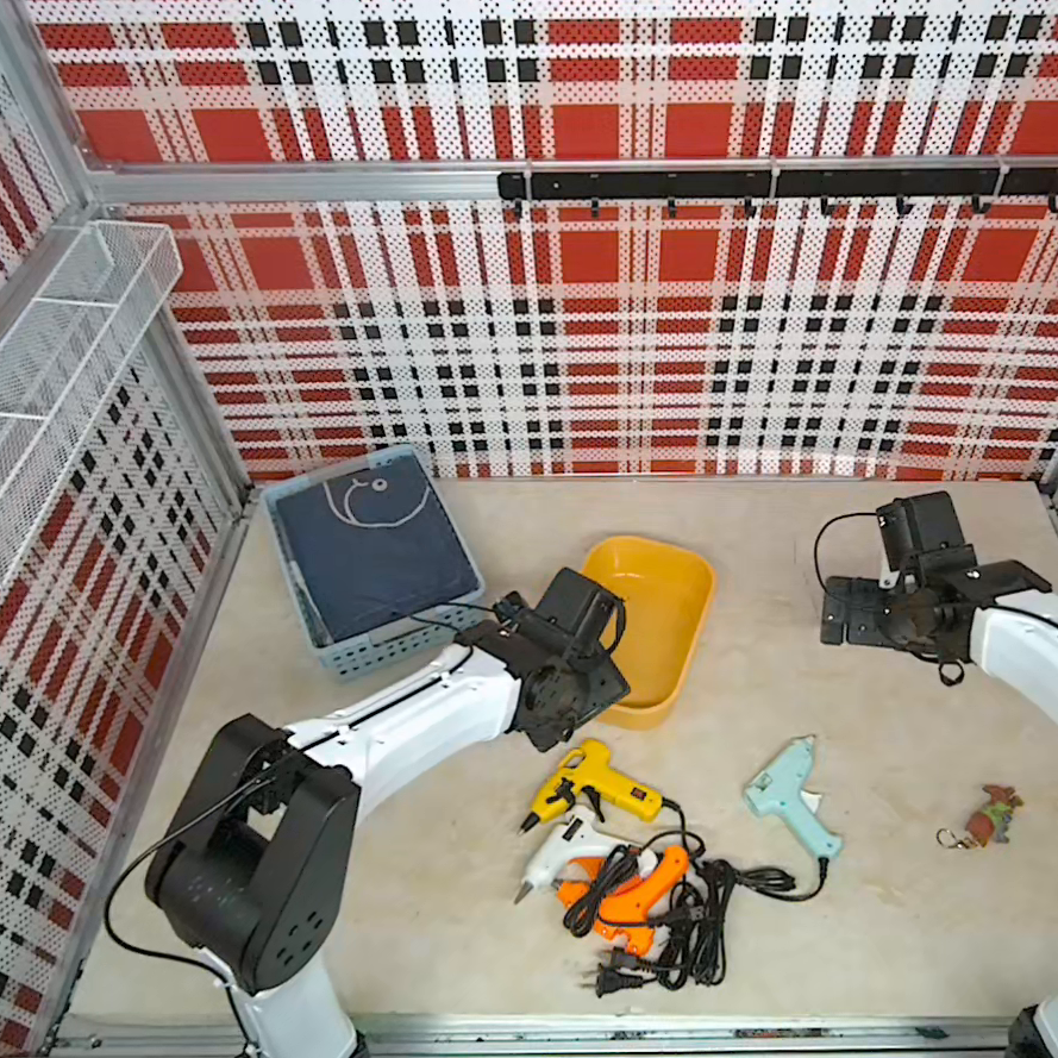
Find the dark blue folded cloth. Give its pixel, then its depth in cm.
(369, 548), 108.2 cm
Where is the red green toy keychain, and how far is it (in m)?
(990, 824), 0.904 m
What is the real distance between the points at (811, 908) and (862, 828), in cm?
11.0
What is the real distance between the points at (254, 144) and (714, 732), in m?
0.796
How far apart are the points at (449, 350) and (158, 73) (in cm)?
41.0
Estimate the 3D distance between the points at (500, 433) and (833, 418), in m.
0.470
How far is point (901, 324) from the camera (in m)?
1.095
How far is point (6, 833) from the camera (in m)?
0.809
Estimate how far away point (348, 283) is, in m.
1.035
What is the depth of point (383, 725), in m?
0.542
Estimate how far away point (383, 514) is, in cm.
109.8
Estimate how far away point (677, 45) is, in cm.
83.2
